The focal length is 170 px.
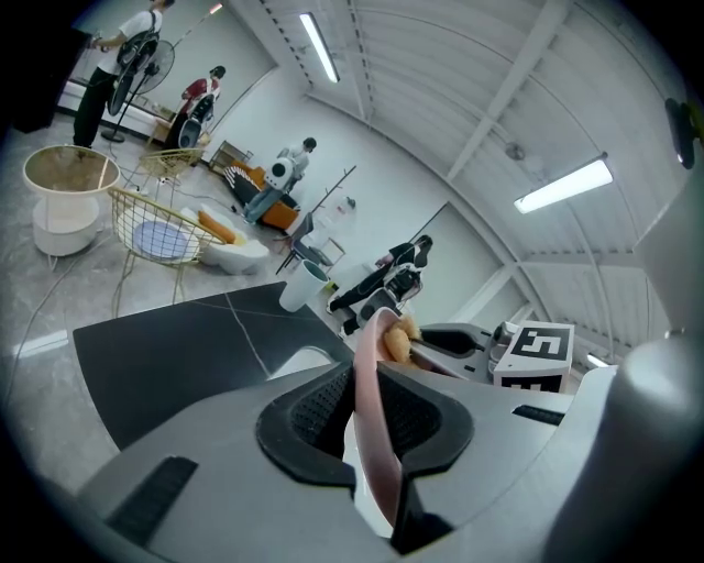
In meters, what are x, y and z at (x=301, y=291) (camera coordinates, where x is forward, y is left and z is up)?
(0.374, 0.127, -0.027)

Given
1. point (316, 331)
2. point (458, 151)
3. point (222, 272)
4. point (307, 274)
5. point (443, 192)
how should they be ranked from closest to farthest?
1. point (307, 274)
2. point (316, 331)
3. point (222, 272)
4. point (458, 151)
5. point (443, 192)

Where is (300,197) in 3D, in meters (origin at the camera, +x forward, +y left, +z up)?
(2.862, 1.053, 1.566)

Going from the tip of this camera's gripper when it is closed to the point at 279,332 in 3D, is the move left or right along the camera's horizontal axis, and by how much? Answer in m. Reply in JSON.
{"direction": "left", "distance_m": 0.170}

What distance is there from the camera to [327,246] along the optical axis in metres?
2.52

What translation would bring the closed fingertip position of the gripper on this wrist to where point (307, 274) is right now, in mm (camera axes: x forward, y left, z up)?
(248, 116, 67)

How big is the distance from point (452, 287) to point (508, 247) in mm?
1233

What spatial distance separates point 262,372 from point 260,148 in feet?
14.64

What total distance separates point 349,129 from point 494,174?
2.67 meters

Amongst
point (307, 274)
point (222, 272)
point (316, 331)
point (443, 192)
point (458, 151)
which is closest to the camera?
point (307, 274)

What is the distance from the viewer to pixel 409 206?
8.758 ft

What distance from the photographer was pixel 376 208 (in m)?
2.73

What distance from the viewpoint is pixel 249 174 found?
2681mm

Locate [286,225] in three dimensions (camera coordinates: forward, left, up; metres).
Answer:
(2.840, 1.286, 1.000)

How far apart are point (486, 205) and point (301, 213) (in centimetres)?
325.4

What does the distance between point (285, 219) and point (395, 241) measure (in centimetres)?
195.2

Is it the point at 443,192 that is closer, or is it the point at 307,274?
the point at 307,274

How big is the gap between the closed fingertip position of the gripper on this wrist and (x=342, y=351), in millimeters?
370

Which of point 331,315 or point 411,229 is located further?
point 411,229

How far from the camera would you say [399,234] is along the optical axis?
9.027 feet

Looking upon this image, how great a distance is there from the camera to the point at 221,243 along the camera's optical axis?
40.00 inches

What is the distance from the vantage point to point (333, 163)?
271.0 centimetres

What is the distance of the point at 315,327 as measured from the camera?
17.07 inches

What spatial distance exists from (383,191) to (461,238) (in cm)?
161.6

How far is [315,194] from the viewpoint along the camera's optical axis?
2821 millimetres

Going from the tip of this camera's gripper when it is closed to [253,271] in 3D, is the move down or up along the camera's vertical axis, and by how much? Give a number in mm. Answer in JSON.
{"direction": "up", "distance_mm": 143}

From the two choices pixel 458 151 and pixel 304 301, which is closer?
pixel 304 301
